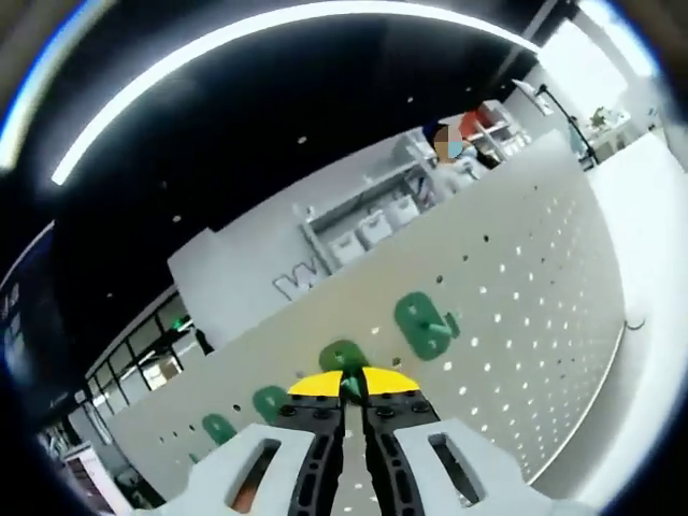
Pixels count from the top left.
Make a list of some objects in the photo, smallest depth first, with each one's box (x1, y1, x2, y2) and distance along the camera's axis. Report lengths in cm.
- white storage bin: [329, 231, 366, 267], 207.7 cm
- white storage bin: [357, 210, 393, 249], 208.2 cm
- white storage bin: [385, 196, 419, 231], 213.5 cm
- white shelf: [307, 160, 417, 232], 239.1 cm

